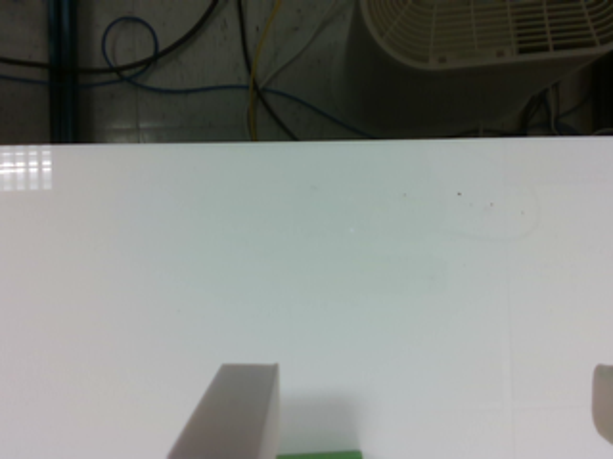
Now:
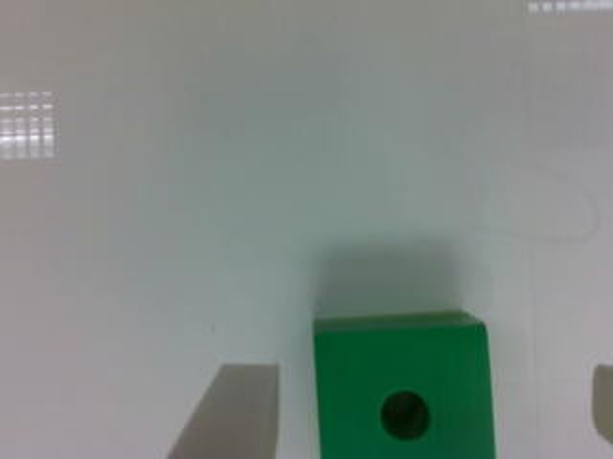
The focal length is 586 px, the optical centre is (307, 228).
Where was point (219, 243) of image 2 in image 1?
[169, 394]
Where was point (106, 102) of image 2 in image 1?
[83, 284]
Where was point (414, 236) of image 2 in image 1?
[321, 389]
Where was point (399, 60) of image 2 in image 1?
[310, 253]
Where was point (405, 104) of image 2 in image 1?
[314, 286]
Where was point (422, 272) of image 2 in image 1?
[327, 417]
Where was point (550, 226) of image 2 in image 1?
[425, 382]
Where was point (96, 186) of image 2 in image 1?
[75, 349]
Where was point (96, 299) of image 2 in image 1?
[74, 437]
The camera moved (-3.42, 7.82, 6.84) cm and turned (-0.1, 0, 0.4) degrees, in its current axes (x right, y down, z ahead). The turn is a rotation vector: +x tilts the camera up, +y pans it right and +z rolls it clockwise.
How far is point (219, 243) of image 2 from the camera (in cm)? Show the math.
Match in image 1: (169, 394)
Lens distortion: small
Corrected for the turn = (169, 394) rotated by (0.1, 0, -0.4) degrees = (170, 394)
Disparity in y = 394 - 243 = 151 px
Pixels from centre = 394 - 228 = 166 px
Depth = (focal length * move down - pixels from centre * move ahead) / disparity = (586 * 7.82 - 166 * 6.84) / 151 = (4582.52 - 1135.44) / 151 = 3447.08 / 151 = 22.8 cm
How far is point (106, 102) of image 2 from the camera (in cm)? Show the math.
Match in image 1: (83, 284)
Lens distortion: small
Corrected for the turn = (83, 284) rotated by (0.1, 0, -0.4) degrees = (83, 285)
Disparity in y = 285 - 102 = 183 px
Pixels from centre = 285 - 228 = 57 px
Depth = (focal length * move down - pixels from centre * move ahead) / disparity = (586 * 7.82 - 57 * 6.84) / 183 = (4582.52 - 389.88) / 183 = 4192.64 / 183 = 22.9 cm
